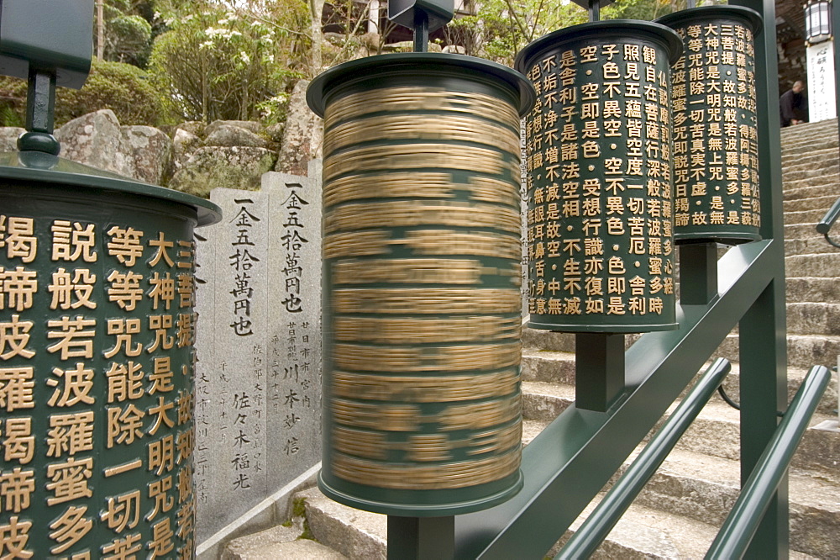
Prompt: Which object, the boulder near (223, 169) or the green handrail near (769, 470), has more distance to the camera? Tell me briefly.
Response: My answer is the boulder.

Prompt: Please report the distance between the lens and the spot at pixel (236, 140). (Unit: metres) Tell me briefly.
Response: Its depth is about 4.12 m.

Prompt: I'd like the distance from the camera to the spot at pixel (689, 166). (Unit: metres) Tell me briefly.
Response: Approximately 1.35 m.

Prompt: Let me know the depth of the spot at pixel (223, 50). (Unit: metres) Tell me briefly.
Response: Somewhere near 5.00 m.

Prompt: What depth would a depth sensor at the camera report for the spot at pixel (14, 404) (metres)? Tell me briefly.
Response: That's 0.87 m.

